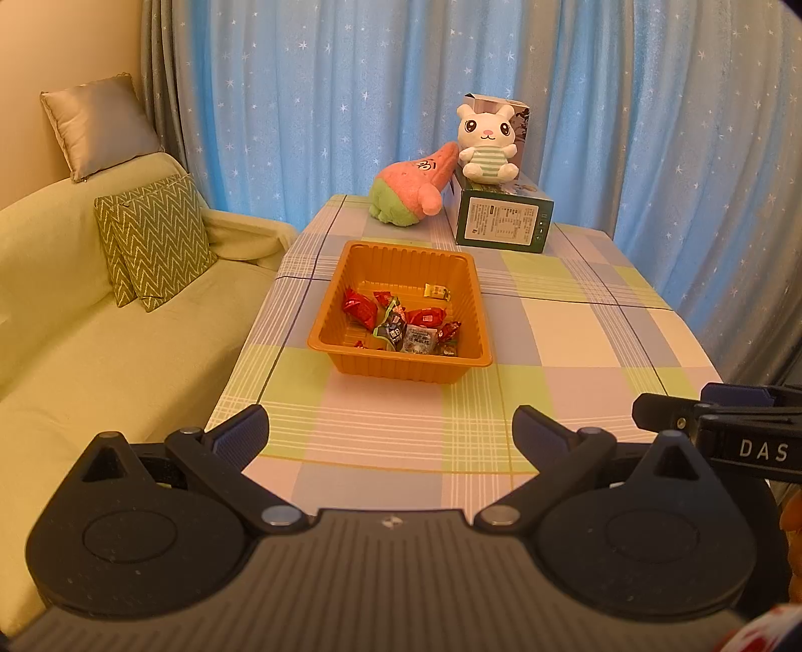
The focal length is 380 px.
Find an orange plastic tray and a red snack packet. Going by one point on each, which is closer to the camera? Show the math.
Orange plastic tray: pixel (369, 268), depth ≈ 63.4 cm
Red snack packet: pixel (430, 318), depth ≈ 53.9 cm
Comparison: 53.9 < 63.4
Answer: red snack packet
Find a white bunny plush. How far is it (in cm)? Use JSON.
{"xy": [485, 139], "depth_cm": 69.4}
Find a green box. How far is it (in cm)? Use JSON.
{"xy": [508, 216], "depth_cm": 74.2}
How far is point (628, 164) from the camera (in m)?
0.857
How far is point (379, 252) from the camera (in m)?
0.622
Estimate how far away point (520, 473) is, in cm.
37.0
